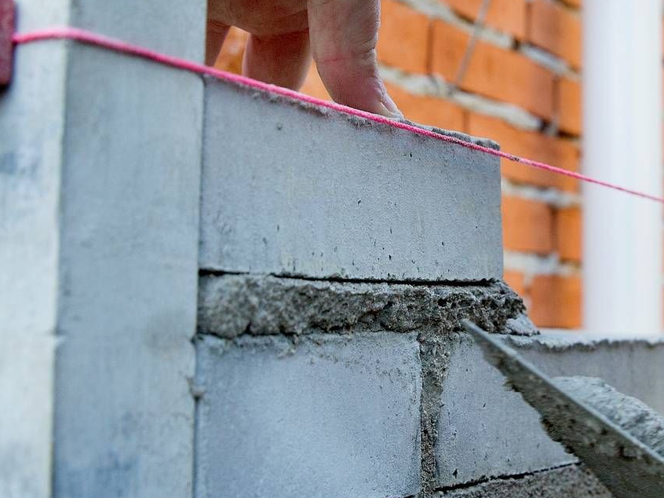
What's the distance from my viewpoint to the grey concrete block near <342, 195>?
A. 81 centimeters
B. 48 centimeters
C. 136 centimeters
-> B
